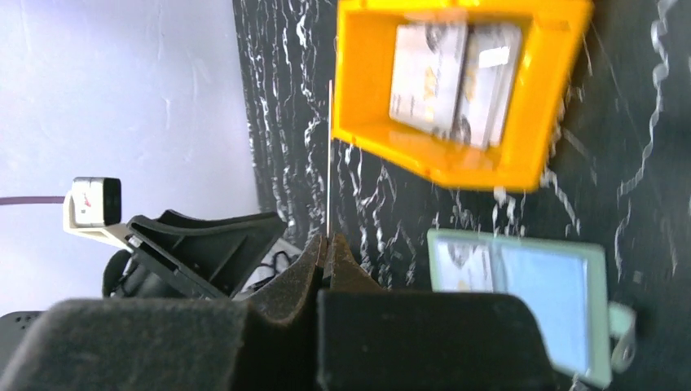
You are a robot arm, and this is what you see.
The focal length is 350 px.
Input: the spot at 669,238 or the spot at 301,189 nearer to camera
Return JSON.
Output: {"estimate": "spot at 669,238"}
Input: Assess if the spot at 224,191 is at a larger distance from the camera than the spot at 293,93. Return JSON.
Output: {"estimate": true}
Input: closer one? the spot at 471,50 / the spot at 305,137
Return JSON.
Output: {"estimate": "spot at 471,50"}
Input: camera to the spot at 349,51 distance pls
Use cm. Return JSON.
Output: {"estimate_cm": 30.7}
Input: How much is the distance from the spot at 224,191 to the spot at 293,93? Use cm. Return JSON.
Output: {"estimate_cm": 34.0}
